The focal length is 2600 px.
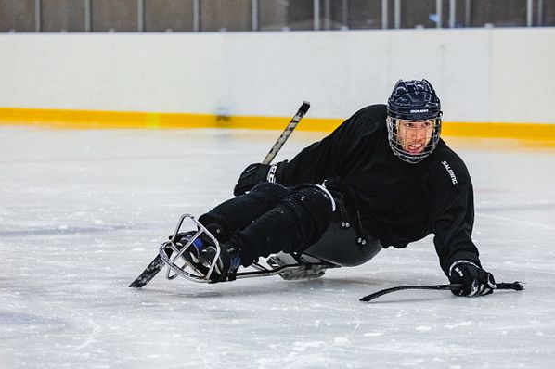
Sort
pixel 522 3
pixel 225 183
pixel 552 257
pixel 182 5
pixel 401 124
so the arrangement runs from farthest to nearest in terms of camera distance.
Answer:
pixel 182 5 > pixel 522 3 > pixel 225 183 > pixel 552 257 > pixel 401 124

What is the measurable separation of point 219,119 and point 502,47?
4.70 m

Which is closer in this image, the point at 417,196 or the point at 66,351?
the point at 66,351

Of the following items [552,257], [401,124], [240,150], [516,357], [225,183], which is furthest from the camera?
[240,150]

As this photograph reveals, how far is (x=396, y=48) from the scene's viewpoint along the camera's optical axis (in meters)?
25.4

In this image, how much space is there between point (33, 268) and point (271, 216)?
171cm

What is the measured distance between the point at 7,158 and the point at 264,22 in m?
9.81

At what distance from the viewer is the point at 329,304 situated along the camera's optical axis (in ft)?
25.4

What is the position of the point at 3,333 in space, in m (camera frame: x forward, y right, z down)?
(6.86, -0.72, 0.39)

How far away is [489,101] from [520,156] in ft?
13.9

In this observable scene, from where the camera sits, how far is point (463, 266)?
772cm

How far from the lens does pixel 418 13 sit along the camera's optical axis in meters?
26.2

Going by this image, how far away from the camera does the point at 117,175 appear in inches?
655

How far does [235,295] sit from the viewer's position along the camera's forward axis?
26.4 feet

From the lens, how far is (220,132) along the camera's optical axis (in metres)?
26.0

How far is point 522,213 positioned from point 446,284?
436 cm

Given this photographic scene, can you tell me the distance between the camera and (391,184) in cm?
812

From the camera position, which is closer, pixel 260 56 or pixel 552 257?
pixel 552 257

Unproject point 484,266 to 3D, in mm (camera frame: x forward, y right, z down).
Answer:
(9390, 745, 296)

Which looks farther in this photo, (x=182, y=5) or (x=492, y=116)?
(x=182, y=5)

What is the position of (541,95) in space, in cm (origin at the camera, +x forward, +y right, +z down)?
(2352, 239, -81)

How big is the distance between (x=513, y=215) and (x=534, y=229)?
3.54 feet

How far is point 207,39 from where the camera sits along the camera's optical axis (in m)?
28.4
